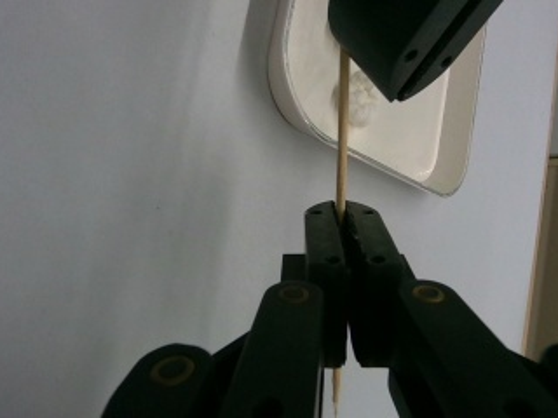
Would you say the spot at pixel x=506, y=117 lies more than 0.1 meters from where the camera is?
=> yep
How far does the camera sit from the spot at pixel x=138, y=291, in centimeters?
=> 11.9 centimeters
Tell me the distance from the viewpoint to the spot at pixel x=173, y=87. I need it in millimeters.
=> 122 millimeters
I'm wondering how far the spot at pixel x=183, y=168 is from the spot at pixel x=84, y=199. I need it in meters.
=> 0.031 meters
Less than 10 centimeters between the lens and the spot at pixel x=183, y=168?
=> nope
